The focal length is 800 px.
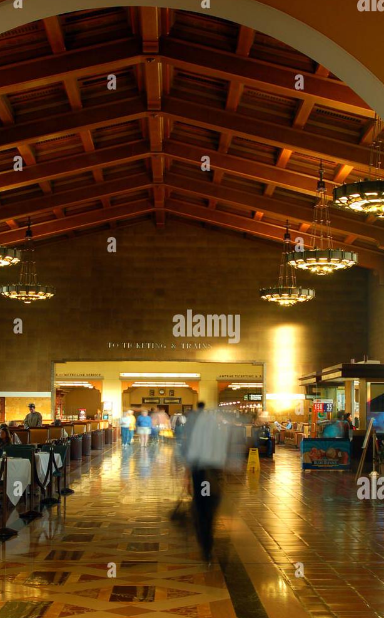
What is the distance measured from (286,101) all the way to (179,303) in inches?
458

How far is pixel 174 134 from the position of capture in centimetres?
2060

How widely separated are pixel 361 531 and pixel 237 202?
51.3ft

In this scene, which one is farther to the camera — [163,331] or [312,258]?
[163,331]

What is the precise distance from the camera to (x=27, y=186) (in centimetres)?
2227

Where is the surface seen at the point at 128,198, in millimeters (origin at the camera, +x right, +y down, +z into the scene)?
(-1974, -3428, 25237)

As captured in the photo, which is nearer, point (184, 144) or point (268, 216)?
point (184, 144)

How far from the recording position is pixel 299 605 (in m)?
4.95

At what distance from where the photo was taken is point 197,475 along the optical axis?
7.04 meters

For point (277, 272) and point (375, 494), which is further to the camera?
point (277, 272)

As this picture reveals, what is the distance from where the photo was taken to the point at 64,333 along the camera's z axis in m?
27.1

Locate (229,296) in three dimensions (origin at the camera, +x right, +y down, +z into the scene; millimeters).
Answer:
(1249, -425, 26897)

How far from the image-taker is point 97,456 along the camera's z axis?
19103 millimetres

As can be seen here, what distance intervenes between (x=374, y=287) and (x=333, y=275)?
1.63m

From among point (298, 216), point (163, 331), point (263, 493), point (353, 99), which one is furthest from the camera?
point (163, 331)

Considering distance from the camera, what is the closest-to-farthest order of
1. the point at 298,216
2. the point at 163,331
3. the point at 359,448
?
the point at 359,448
the point at 298,216
the point at 163,331

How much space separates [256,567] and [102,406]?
22.8m

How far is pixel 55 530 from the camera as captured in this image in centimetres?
793

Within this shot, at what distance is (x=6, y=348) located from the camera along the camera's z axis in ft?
89.0

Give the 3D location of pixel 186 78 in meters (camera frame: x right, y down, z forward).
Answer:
(-0.12, -4.77, 16.94)

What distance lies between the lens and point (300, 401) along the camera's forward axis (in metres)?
27.1

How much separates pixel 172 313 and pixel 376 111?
20.0m

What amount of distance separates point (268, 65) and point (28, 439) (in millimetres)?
8239
